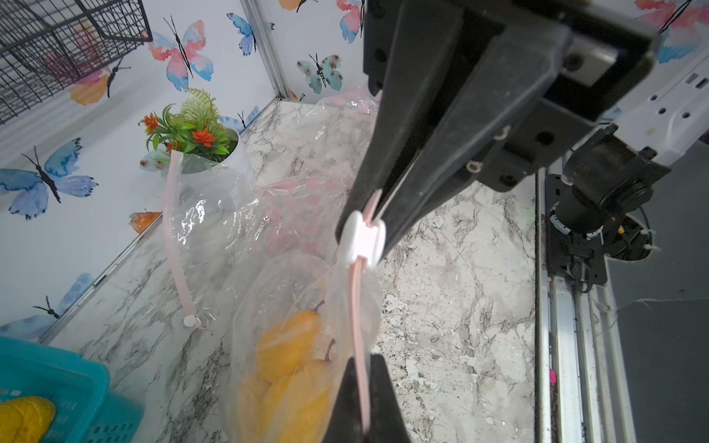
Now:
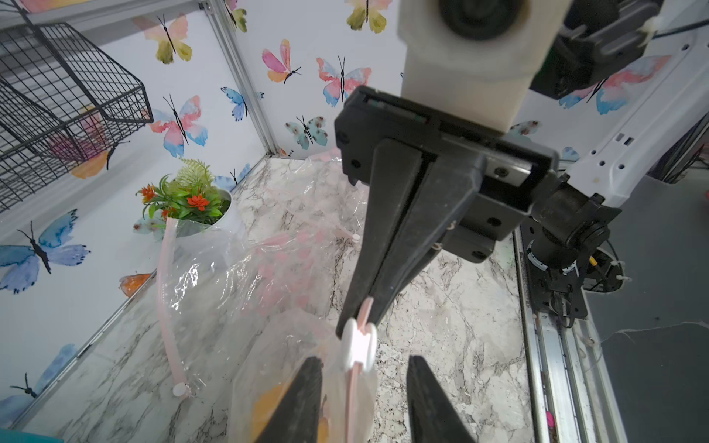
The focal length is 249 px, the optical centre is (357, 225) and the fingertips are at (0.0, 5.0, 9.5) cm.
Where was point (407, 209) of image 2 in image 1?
[454, 95]
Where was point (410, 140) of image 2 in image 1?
[469, 3]
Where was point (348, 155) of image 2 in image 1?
[373, 41]
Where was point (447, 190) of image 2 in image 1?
[512, 73]
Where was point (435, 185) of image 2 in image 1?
[498, 65]
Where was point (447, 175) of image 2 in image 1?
[517, 53]
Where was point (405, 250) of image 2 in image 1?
[445, 148]
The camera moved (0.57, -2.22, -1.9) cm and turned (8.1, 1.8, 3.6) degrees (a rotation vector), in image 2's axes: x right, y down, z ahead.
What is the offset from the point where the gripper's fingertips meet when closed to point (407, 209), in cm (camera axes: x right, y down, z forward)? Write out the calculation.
Match in image 1: (454, 95)
Lens distortion: small
Corrected for the turn = (454, 95) rotated by (-8.1, -1.8, -3.6) degrees = (433, 133)
Shift in y = 133 - 209 = -76 px
Pixels from centre = 133 - 225 = -92 px
Depth = (focal length · move down - pixels from centre · move ahead) / shift = (249 · (-2.22) - (-92) · (-1.9)) / (-76) = (-552.78 - 174.8) / (-76) = -727.58 / (-76) = 9.6 cm
Right of the camera = (x - centre x) · depth / focal length = (407 - 357) · 9.6 / 249 = 1.9 cm
Down from the camera = (y - centre y) · depth / focal length = (209 - 225) · 9.6 / 249 = -0.6 cm
Offset = (right, down, depth) - fingertips = (1.9, -0.6, 9.6) - (0.0, 5.0, 9.5) = (1.9, -5.6, 0.1) cm
Is that point where the fingertips would close? no
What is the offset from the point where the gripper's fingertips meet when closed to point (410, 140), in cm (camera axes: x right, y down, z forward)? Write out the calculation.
Match in image 1: (469, 3)
Lens distortion: small
Corrected for the turn = (469, 3) rotated by (-8.1, -1.8, -3.6) degrees = (437, 56)
Shift in y = 56 - 140 = -84 px
Pixels from centre = 56 - 225 = -169 px
Depth = (focal length · move down - pixels from centre · move ahead) / shift = (249 · (-2.22) - (-169) · (-1.9)) / (-84) = (-552.78 - 321.1) / (-84) = -873.88 / (-84) = 10.4 cm
Right of the camera ≈ 2.2 cm
Down from the camera ≈ -3.3 cm
Offset = (right, down, depth) - fingertips = (2.2, -3.3, 10.4) - (0.0, 5.0, 9.5) = (2.2, -8.3, 0.9) cm
Is that point where the fingertips would close? no
